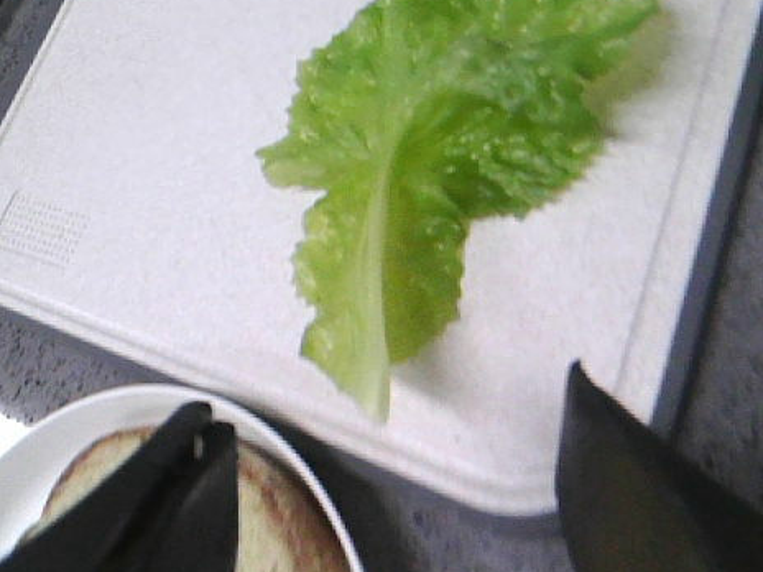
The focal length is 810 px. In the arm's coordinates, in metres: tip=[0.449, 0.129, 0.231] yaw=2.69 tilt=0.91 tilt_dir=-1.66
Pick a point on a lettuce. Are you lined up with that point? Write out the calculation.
Lettuce: pixel (441, 115)
Spot straight below the gripper: (572, 534)
Gap right in the image ≈ -0.020 m
Gap up in the image ≈ 0.116 m
Image right, in the arm's axes = (cos(yaw), sin(yaw)) = (cos(2.69), sin(2.69)) = (-0.900, 0.436)
Image up, in the arm's axes = (-sin(yaw), cos(yaw)) = (-0.436, -0.900)
Move = gap right * image right + gap up * image up = -0.020 * (-0.900, 0.436) + 0.116 * (-0.436, -0.900) = (-0.033, -0.113) m
Target = tip + move = (0.449, 0.129) + (-0.033, -0.113) = (0.416, 0.016) m
Distance to move = sqrt((-0.033)^2 + (-0.113)^2) = 0.118 m
Lined up (within 0.02 m)? 0.118 >= 0.02, so no
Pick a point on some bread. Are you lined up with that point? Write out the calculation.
Bread: pixel (291, 567)
Spot straight below the gripper: (572, 534)
Gap right in the image ≈ -0.070 m
Gap up in the image ≈ -0.006 m
Image right, in the arm's axes = (cos(yaw), sin(yaw)) = (cos(2.69), sin(2.69)) = (-0.900, 0.436)
Image up, in the arm's axes = (-sin(yaw), cos(yaw)) = (-0.436, -0.900)
Move = gap right * image right + gap up * image up = -0.070 * (-0.900, 0.436) + (-0.006) * (-0.436, -0.900) = (0.066, -0.025) m
Target = tip + move = (0.449, 0.129) + (0.066, -0.025) = (0.515, 0.104) m
Distance to move = sqrt(0.066^2 + (-0.025)^2) = 0.071 m
Lined up (within 0.02 m)? 0.071 >= 0.02, so no
